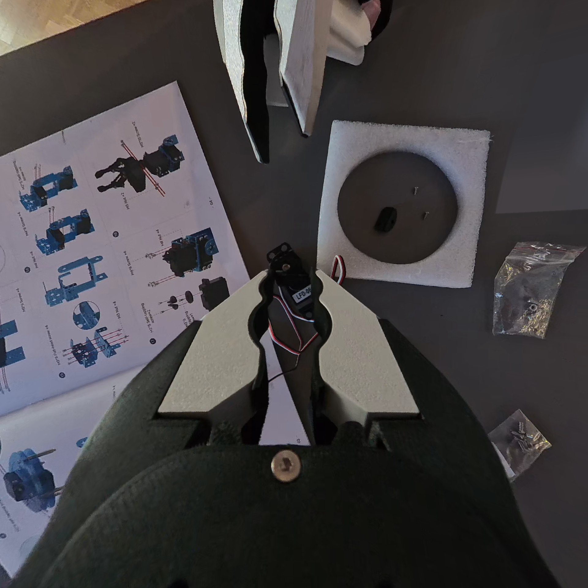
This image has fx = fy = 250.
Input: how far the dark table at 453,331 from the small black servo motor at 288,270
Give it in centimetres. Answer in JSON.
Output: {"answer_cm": 14.6}
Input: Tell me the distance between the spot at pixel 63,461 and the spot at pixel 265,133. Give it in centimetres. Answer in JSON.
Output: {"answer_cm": 29.3}
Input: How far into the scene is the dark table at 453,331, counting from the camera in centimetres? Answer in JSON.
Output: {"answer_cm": 19.9}
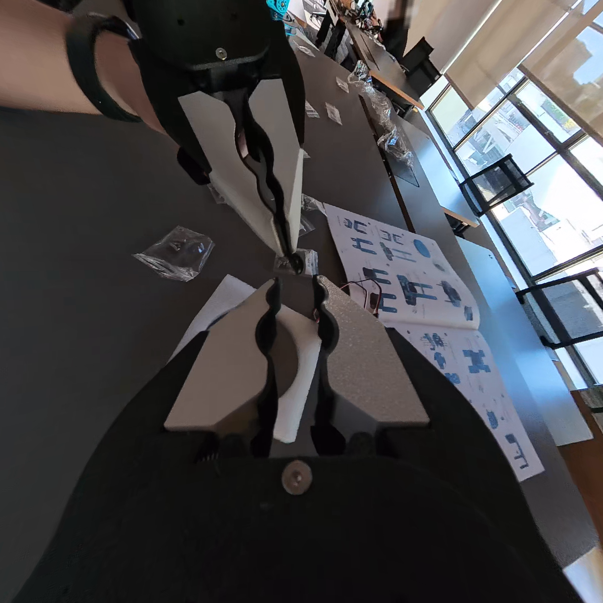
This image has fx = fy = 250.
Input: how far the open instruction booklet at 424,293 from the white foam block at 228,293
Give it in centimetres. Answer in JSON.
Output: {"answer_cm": 30.9}
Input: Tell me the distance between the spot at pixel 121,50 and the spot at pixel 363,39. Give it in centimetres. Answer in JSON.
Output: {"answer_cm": 389.1}
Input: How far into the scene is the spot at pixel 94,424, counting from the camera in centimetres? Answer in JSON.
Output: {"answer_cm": 16.6}
